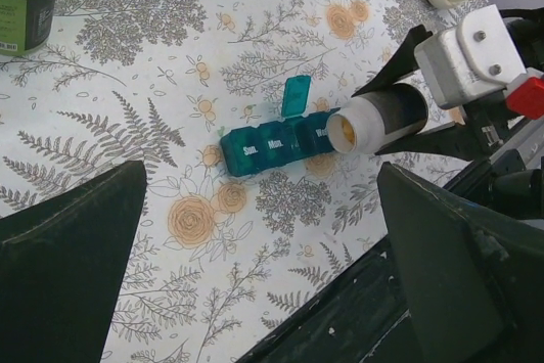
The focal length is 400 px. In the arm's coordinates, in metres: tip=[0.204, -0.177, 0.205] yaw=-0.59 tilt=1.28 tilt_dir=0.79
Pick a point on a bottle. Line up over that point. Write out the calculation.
Bottle: pixel (374, 119)
Spot straight below the gripper: (131, 219)
Gap right in the image ≈ 0.156 m
Gap up in the image ≈ 0.079 m
Image right, in the arm's axes = (cos(yaw), sin(yaw)) = (cos(-0.59), sin(-0.59)) = (0.831, -0.556)
Image up, in the arm's axes = (-sin(yaw), cos(yaw)) = (0.556, 0.831)
Move = gap right × image right + gap up × image up = 0.156 × (0.831, -0.556) + 0.079 × (0.556, 0.831) = (0.174, -0.021) m
Target = tip + move = (0.204, -0.177) + (0.174, -0.021) = (0.378, -0.198) m
Distance to move = √(0.174² + (-0.021)²) = 0.175 m
Lined up already (within 0.02 m)? 0.175 ≥ 0.02, so no
